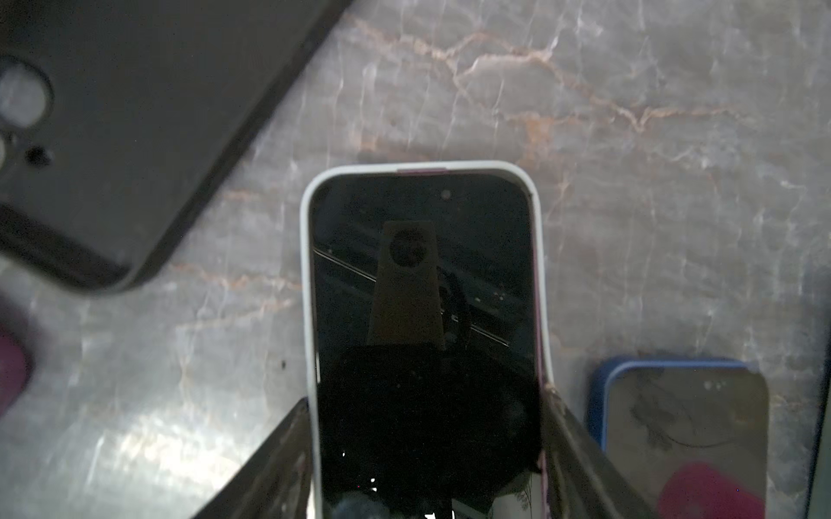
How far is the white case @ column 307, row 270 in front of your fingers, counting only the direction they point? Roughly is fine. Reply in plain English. In the gripper's forward direction, the gap from the tips to the white case measures 19 millimetres.
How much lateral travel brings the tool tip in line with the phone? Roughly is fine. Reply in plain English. In the left-right direction, the phone is displaced from the claw by 1 millimetre right.
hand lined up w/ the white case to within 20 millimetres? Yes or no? no
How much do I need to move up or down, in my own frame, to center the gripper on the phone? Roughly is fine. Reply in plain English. According to the wrist camera, the phone sits relative to the claw's center line at 33 millimetres up.
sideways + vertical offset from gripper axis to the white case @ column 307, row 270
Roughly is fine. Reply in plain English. To center the white case @ column 307, row 270 on the tool axis, the gripper moves 36 millimetres left and 40 millimetres up.
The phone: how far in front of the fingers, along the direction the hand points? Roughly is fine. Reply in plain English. Moving straight along its axis, the tool tip reaches the level of the phone after 17 millimetres.
